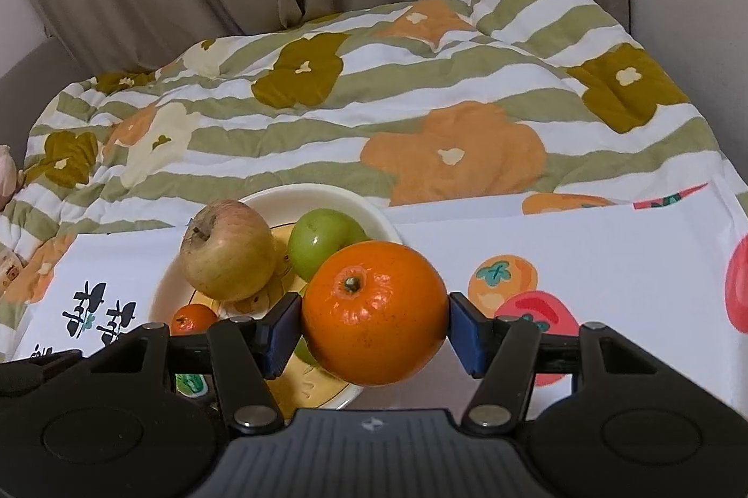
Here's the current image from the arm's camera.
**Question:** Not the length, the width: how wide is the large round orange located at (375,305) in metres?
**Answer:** Approx. 0.048 m.

